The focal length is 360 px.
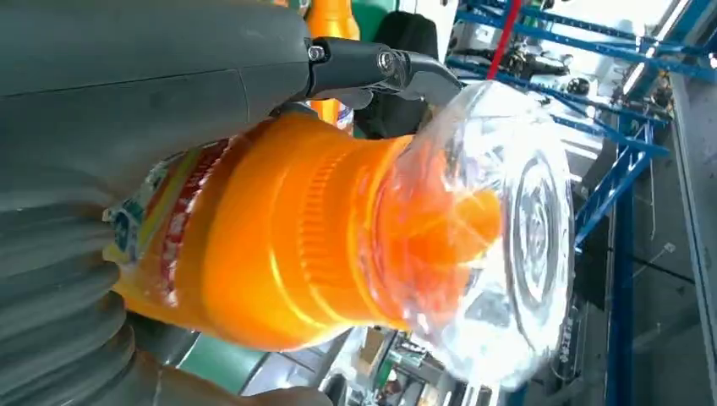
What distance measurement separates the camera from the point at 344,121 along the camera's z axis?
53.4 centimetres

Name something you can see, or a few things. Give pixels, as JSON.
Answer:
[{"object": "bottle", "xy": [296, 237]}]
